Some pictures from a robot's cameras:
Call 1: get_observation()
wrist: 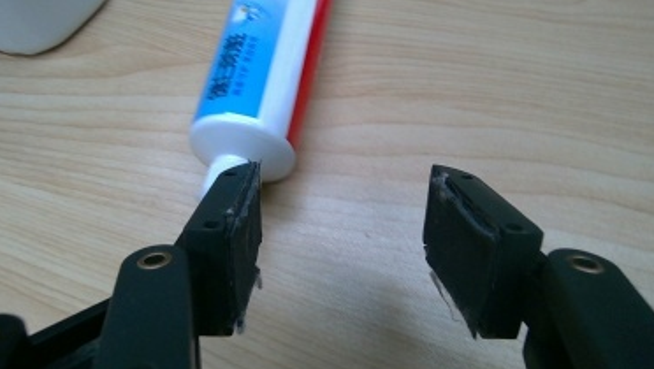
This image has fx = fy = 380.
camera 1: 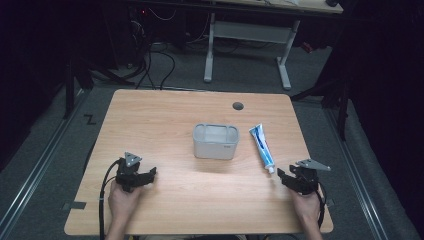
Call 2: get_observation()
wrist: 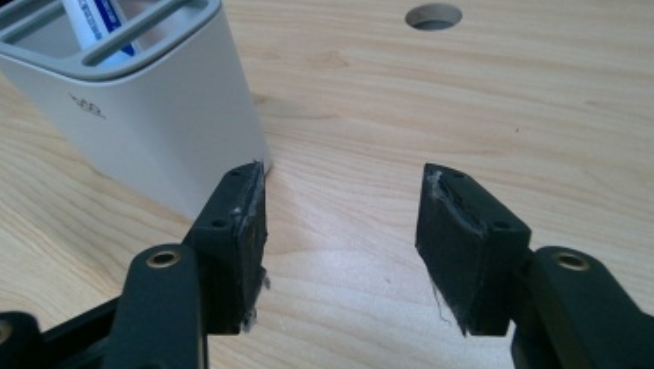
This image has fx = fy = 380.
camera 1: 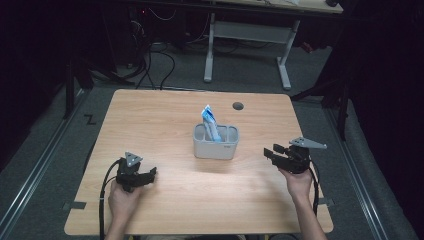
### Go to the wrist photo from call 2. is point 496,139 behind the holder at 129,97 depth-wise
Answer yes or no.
yes

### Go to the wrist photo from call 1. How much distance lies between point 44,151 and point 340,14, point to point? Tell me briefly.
I get 15.5 centimeters.

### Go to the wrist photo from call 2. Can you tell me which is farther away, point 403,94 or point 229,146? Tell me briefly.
Point 403,94, by depth.

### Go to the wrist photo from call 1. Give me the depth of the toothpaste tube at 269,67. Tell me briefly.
I'd estimate 13.3 centimeters.

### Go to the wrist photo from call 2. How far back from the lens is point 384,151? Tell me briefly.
That's 25.2 centimeters.

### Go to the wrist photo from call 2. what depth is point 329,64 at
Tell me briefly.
I'd estimate 32.6 centimeters.

